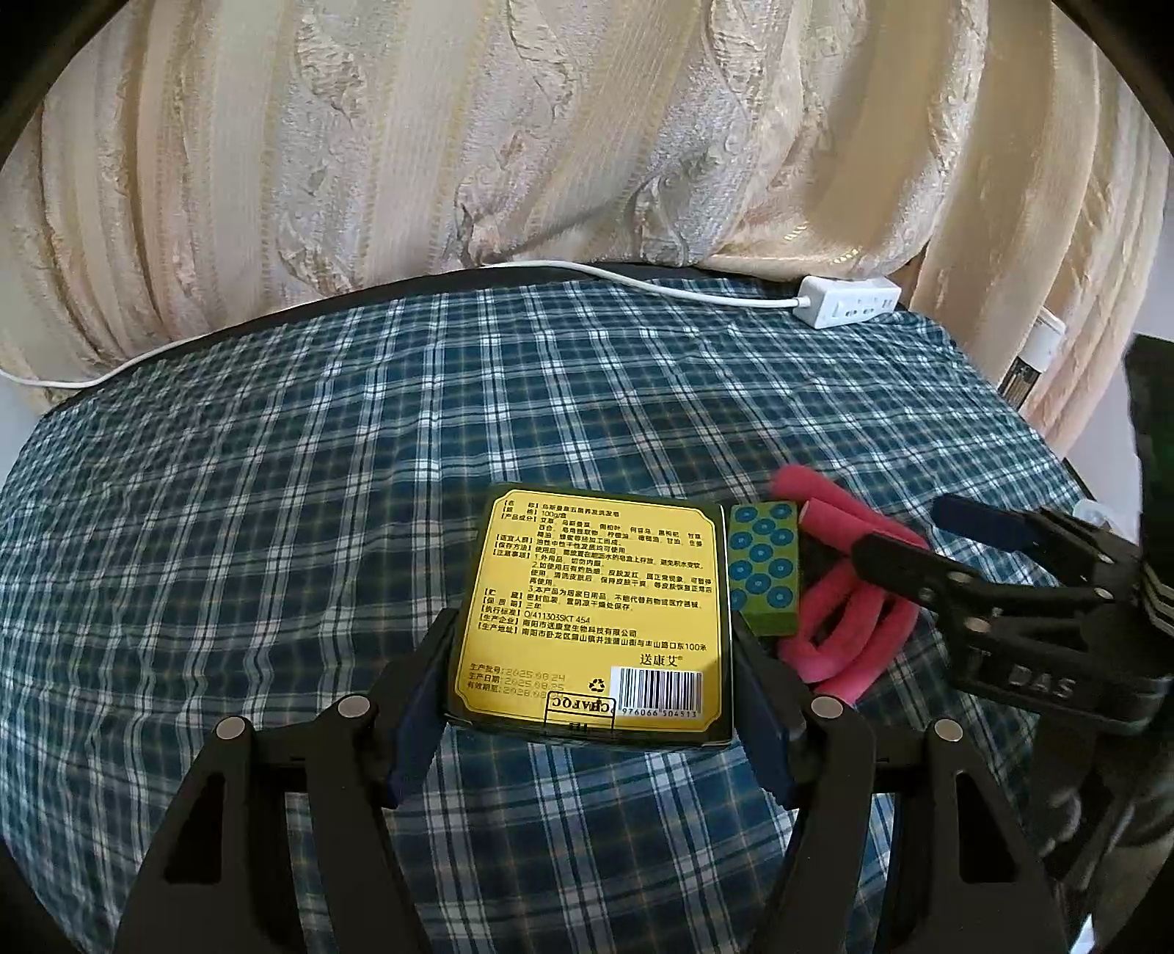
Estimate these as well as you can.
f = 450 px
**How wide does the hand have to open to take the yellow printed back label? Tell me briefly.**
0.060 m

**Which would the camera see as farther away: the white power strip near (837,303) or the green block? Answer in a sentence.**
The white power strip sits farther back.

